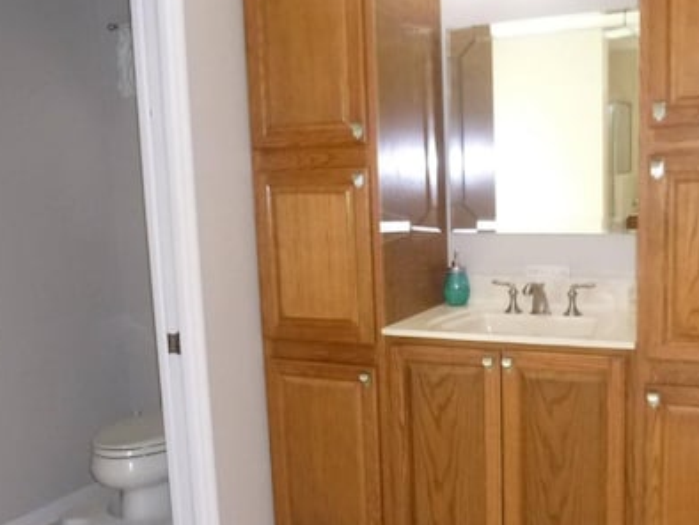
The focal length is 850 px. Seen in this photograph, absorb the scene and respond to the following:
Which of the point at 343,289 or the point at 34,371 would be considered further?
the point at 34,371

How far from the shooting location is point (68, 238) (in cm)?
364

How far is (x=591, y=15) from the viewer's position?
2.74 meters

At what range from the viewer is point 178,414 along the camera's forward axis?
2566mm

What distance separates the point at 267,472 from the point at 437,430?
2.13ft

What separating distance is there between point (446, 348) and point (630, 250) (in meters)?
0.73

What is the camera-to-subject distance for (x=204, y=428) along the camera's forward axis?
8.38ft

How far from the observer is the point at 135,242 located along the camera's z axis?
3.83m

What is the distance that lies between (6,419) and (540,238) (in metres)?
2.18

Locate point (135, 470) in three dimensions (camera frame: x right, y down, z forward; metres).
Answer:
(-0.77, 0.75, 3.03)

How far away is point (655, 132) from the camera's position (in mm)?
2182

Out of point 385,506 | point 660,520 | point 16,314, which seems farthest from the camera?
point 16,314

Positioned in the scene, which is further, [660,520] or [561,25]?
[561,25]

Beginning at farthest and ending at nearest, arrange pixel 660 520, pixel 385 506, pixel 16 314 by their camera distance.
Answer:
pixel 16 314 → pixel 385 506 → pixel 660 520

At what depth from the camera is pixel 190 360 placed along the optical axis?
2531mm

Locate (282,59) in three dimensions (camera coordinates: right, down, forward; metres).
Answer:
(-0.20, -0.63, 2.68)

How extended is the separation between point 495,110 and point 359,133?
0.60m

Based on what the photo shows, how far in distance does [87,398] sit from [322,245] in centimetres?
164

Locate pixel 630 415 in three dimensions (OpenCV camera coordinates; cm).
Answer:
(78, 42, 228)

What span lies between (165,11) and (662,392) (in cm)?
172

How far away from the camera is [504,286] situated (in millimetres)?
2960

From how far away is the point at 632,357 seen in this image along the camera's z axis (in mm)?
2272
